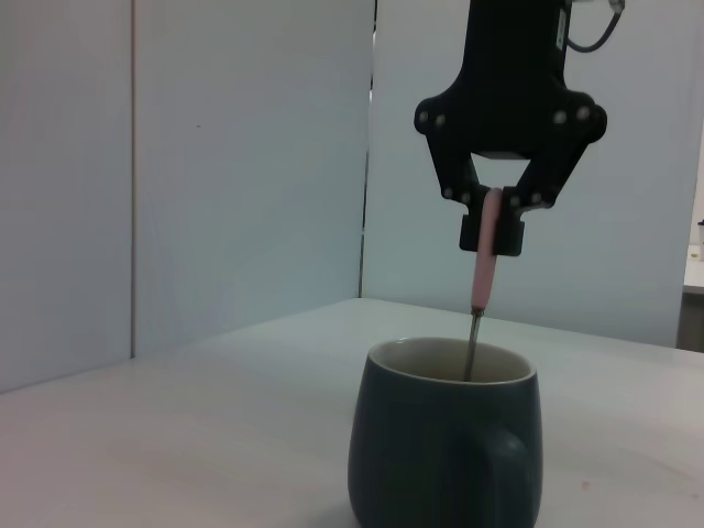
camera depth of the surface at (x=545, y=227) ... 0.84 metres
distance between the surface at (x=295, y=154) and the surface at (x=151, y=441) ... 0.43 metres
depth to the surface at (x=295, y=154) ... 0.78 metres
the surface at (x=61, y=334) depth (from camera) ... 0.54 metres
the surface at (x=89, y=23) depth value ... 0.53 metres
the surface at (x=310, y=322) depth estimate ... 0.79 metres
